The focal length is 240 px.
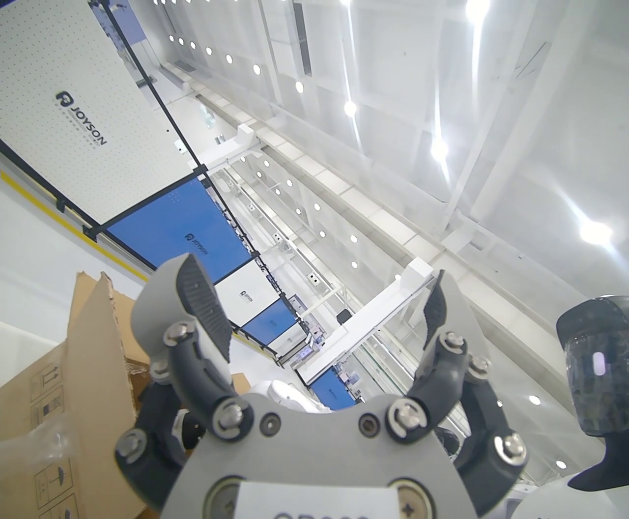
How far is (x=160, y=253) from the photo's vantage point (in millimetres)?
2555

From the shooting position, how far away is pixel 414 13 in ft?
11.222

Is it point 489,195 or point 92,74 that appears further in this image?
point 489,195

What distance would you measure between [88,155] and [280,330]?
4402 mm

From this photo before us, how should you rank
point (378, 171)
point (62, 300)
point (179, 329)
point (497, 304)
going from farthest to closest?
point (378, 171), point (497, 304), point (62, 300), point (179, 329)

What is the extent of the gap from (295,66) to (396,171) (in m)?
3.717

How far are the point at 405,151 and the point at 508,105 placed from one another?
2.145 meters

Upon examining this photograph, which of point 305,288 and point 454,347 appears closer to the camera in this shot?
point 454,347

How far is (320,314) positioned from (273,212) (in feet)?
13.836

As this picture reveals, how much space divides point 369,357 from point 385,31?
821.7cm

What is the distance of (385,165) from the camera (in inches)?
230.16

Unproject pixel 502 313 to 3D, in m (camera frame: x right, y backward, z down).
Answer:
(3.958, -4.976, 1.185)

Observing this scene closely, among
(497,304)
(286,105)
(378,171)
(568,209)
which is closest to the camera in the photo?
(568,209)

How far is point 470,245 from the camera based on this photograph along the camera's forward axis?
5.215 m

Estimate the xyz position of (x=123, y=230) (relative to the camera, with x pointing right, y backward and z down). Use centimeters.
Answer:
(-190.9, -217.8, -27.9)

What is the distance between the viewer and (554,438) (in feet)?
16.981

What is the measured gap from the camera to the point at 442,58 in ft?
11.698

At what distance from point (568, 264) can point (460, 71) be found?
379.5 centimetres

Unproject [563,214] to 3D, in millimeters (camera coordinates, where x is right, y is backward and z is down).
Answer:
(3870, -3482, -720)

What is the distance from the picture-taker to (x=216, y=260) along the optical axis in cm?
309.9

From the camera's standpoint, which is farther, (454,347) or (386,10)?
(386,10)

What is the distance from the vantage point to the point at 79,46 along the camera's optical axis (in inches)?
50.20

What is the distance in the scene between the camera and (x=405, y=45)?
3842 millimetres
